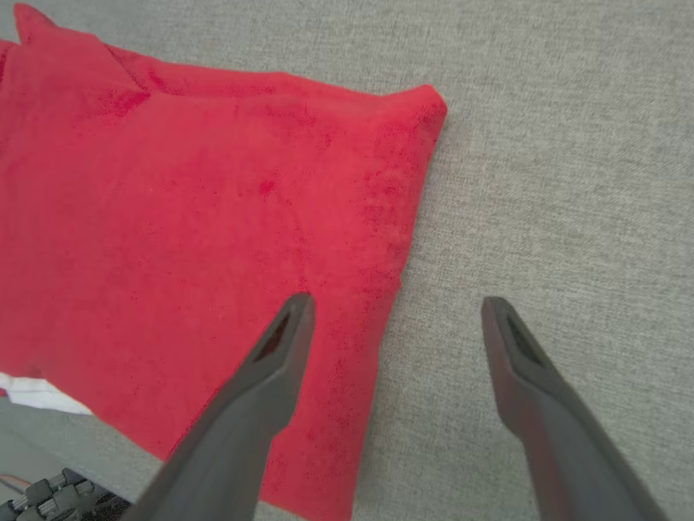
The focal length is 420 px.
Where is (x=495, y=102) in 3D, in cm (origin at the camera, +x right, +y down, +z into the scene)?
(5.7, -6.1, 15.7)

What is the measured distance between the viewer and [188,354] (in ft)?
0.578

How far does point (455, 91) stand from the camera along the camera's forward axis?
16.3 cm

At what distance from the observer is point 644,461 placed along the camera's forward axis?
0.408 feet

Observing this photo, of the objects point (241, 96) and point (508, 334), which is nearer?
point (508, 334)

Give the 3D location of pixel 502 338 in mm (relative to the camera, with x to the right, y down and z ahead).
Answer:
(34, 17, 88)

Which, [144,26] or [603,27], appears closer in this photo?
[603,27]

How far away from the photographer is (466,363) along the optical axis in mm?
148

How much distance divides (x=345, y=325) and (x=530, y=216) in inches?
3.06

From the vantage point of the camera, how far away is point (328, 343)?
0.152 meters

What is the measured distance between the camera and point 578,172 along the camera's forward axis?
0.143 m

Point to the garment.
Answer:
[178,216]

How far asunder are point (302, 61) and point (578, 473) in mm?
186

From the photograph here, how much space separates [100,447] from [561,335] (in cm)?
21.8

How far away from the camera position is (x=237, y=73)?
19.0 cm

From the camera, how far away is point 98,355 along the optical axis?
0.629ft

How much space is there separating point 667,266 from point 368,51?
0.142 meters

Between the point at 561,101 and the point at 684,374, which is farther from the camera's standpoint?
the point at 561,101
